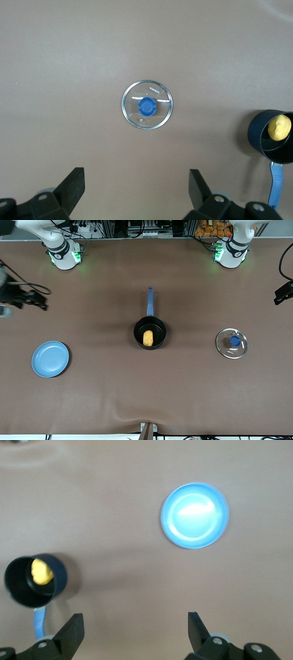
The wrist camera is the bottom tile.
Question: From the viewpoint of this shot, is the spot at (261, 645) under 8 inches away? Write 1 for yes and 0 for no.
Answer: 1

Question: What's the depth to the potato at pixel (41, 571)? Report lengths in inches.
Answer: 22.8 inches.

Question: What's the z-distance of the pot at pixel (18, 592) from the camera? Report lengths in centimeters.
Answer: 59.3 centimeters.

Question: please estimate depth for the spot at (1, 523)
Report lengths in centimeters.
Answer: 62.0 centimeters.

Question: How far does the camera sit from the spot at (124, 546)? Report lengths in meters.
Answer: 0.592 meters.

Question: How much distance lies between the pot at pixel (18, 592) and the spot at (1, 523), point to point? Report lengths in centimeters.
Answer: 24.9 centimeters.

